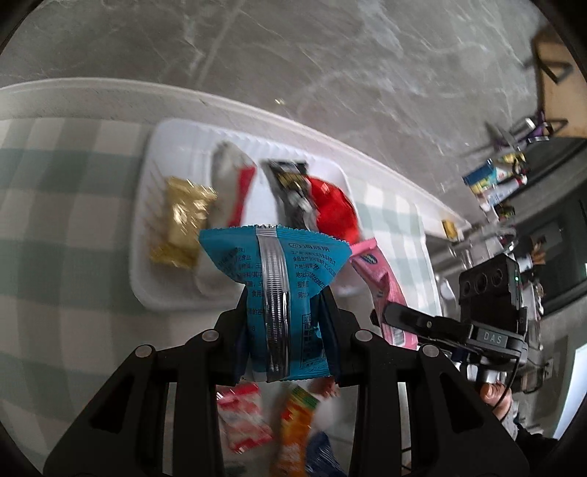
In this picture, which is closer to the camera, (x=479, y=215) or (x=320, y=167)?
(x=320, y=167)

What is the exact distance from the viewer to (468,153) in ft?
1.200

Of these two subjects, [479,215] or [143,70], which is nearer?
[143,70]

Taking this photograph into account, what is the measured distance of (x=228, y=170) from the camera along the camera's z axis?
229mm

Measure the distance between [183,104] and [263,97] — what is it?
94 millimetres

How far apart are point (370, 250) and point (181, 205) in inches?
6.86

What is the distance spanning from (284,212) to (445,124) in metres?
0.323

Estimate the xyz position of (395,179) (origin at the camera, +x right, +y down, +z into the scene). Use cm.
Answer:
(22.3, -11.8, 42.0)

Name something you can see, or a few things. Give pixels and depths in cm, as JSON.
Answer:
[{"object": "tray", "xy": [147, 286], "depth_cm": 14.4}, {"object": "blue snack bag", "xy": [286, 301], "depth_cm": 8.4}]

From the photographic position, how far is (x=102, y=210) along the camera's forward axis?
0.161 meters

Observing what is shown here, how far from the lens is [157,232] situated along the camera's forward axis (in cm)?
17.8

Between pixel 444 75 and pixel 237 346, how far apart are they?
14.53 inches

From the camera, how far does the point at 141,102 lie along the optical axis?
0.591 ft

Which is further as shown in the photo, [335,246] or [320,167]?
[320,167]

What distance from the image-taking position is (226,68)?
0.611 feet

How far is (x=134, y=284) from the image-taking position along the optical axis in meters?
0.136

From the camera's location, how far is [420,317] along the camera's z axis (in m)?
0.142

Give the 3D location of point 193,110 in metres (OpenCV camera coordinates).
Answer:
(-0.106, -0.144, 0.213)
